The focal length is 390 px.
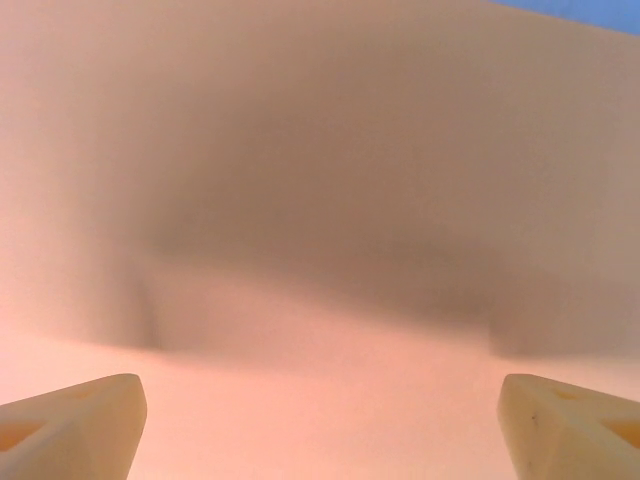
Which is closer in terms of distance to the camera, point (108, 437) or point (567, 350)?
point (108, 437)

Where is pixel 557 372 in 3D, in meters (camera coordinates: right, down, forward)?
(0.063, 0.034, 0.104)

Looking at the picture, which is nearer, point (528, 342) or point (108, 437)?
point (108, 437)

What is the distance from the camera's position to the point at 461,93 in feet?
0.269

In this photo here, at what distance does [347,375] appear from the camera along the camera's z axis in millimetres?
104

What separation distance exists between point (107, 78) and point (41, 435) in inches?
2.71

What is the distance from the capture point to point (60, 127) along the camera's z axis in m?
0.085

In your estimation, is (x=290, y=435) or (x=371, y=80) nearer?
(x=371, y=80)

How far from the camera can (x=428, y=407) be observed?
0.353 feet

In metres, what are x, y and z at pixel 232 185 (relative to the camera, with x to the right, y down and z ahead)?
(-0.020, -0.013, 0.089)

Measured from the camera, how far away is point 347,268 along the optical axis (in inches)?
3.73

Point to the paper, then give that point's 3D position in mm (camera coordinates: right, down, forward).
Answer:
(320, 200), at (0, -10, 90)

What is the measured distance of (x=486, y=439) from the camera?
11.1cm

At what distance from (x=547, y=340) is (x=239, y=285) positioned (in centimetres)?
8.0

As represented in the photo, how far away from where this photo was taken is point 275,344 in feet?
0.334

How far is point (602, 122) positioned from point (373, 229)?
0.177 feet

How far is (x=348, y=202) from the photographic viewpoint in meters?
0.090
